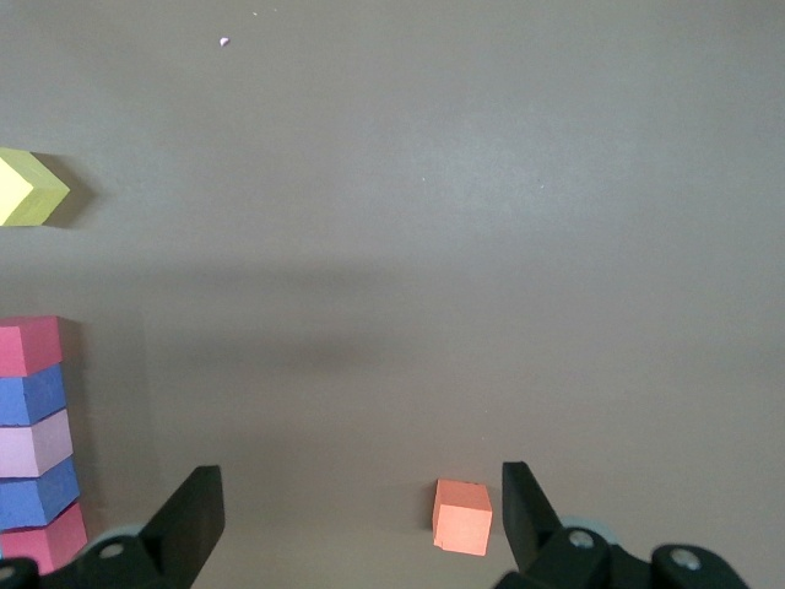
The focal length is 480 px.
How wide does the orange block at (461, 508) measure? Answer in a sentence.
To fit around the orange block at (461, 508), the fingers should spread 0.068 meters.
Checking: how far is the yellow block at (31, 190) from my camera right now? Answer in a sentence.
The distance between the camera and the yellow block at (31, 190) comes out to 0.504 meters.
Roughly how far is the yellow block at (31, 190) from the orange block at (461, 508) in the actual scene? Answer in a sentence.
distance from the yellow block at (31, 190) to the orange block at (461, 508) is roughly 0.593 meters
